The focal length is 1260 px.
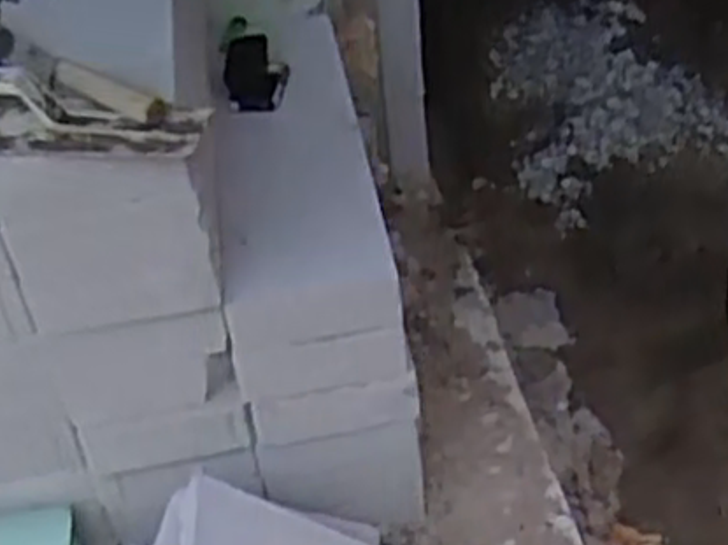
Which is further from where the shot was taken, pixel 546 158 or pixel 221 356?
pixel 546 158

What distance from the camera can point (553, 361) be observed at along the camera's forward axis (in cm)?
203.0

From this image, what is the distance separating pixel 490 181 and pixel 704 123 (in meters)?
0.456

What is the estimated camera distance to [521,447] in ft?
6.157

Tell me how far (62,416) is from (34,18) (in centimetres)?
46.2

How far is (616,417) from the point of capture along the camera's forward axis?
1938 mm

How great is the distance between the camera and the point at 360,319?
149.3 cm

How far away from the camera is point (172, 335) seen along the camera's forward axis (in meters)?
1.446

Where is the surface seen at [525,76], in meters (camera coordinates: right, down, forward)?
(0.342, -0.415, 2.685)

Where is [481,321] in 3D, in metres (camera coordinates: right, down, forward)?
(0.199, 0.083, 2.125)

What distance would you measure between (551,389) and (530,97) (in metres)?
0.844

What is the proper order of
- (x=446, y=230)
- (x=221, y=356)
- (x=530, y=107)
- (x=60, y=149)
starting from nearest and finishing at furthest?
(x=60, y=149) → (x=221, y=356) → (x=446, y=230) → (x=530, y=107)

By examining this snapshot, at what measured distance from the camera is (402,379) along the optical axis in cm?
155.6

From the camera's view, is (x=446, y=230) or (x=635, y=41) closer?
(x=446, y=230)

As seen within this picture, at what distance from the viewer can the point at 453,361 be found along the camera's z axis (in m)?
2.021

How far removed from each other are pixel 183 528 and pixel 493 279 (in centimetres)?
93.1

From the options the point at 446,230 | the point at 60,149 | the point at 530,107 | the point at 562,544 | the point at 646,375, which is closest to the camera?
the point at 60,149

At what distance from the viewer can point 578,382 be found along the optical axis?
78.50 inches

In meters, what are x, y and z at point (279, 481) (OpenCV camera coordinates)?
(-0.107, 0.266, 1.603)

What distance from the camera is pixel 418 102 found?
2.333m

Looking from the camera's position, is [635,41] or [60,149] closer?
[60,149]

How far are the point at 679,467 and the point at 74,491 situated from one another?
0.879 meters
